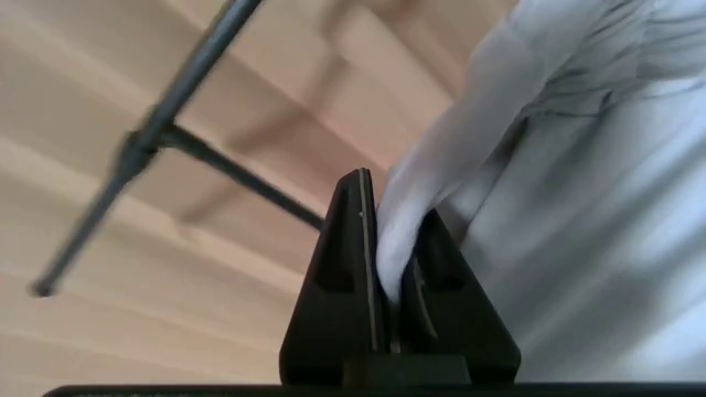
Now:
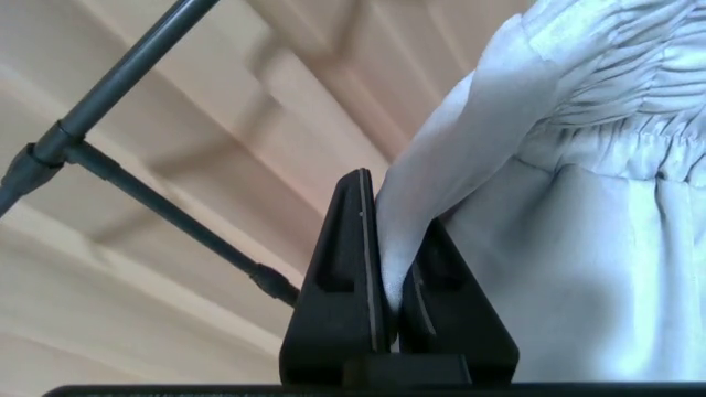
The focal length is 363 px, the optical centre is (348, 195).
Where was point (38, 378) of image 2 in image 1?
[150, 345]
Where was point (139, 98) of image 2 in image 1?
[211, 75]
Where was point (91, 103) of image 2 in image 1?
[180, 83]
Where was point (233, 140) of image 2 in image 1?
[300, 109]
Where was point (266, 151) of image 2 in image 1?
[334, 115]
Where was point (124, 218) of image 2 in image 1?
[210, 197]
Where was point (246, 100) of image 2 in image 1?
[313, 65]
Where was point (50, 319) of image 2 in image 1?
[153, 294]
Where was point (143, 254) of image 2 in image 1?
[228, 229]
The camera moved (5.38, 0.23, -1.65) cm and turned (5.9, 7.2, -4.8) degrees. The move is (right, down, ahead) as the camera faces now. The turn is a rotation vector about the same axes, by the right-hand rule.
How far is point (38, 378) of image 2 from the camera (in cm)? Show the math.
Same point in image 1: (150, 345)
Lens distortion: small
Corrected for the turn = (150, 345) rotated by (-5.9, -7.2, 4.8) degrees = (58, 385)
Parallax in x = 58 − 38 = 20 px
Pixels from centre = 58 − 348 = -290 px
Depth = (focal length × move right − pixels from centre × move ahead) / parallax = (363 × 5.38 − (-290) × (-1.65)) / 20 = (1952.94 − 478.5) / 20 = 1474.44 / 20 = 73.7 cm
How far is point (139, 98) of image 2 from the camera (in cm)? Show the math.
Same point in image 1: (211, 75)
Lens distortion: small
Corrected for the turn = (211, 75) rotated by (-5.9, -7.2, 4.8) degrees = (171, 97)
Parallax in x = 171 − 139 = 32 px
Pixels from centre = 171 − 348 = -177 px
Depth = (focal length × move right − pixels from centre × move ahead) / parallax = (363 × 5.38 − (-177) × (-1.65)) / 32 = (1952.94 − 292.05) / 32 = 1660.89 / 32 = 51.9 cm
